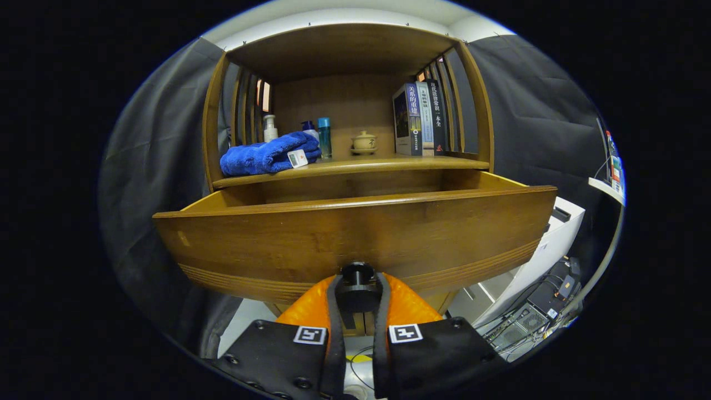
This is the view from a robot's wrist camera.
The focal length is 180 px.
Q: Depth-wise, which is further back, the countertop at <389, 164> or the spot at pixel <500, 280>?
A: the spot at pixel <500, 280>
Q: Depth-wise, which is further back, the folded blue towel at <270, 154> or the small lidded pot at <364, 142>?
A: the small lidded pot
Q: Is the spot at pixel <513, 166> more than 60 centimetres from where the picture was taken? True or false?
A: true
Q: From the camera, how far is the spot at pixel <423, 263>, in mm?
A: 159 millimetres
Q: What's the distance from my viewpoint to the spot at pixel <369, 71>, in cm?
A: 48.3 centimetres
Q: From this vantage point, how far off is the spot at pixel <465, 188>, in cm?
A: 34.7 centimetres
